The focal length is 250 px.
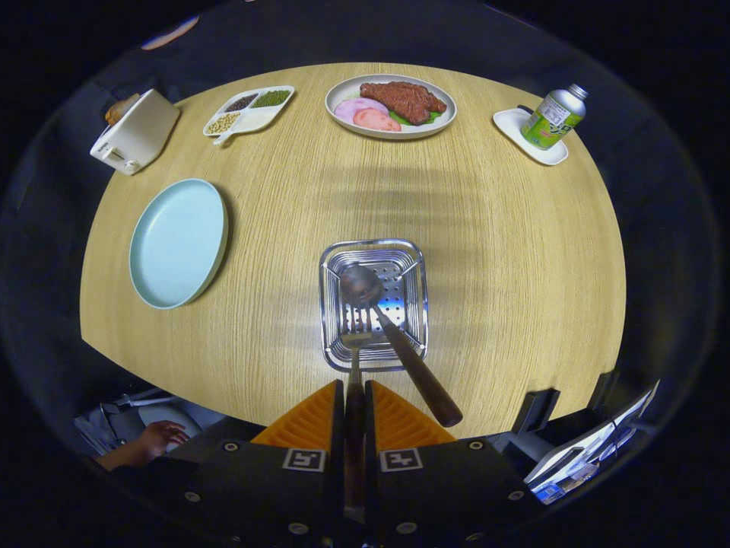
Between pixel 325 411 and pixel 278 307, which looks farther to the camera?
pixel 278 307

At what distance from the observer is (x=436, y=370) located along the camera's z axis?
0.251 meters

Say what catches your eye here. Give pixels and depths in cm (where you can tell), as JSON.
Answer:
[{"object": "table", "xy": [486, 251], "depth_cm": 26.8}, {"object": "blue plate", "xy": [178, 243], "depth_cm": 28.2}, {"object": "spoon", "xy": [395, 335]}, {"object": "wire cutlery holder", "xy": [401, 301]}, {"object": "fork", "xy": [355, 346]}]

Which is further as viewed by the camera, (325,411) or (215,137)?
(215,137)

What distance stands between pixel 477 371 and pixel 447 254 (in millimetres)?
159

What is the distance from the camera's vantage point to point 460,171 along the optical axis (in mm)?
286

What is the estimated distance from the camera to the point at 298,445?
0.231 feet

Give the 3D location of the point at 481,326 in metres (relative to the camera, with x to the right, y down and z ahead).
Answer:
(0.133, 0.066, 0.256)

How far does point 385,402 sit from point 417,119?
1.229 feet

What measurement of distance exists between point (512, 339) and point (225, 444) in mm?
297

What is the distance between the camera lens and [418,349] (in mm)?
256

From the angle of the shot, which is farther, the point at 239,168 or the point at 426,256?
the point at 239,168

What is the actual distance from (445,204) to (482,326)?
0.556 ft

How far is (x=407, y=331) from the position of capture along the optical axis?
0.259 m

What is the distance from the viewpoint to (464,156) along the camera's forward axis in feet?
0.953

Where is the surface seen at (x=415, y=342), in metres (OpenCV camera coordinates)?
(0.055, 0.084, 0.257)

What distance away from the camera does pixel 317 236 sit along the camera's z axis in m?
0.281

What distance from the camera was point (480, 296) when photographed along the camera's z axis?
261 millimetres
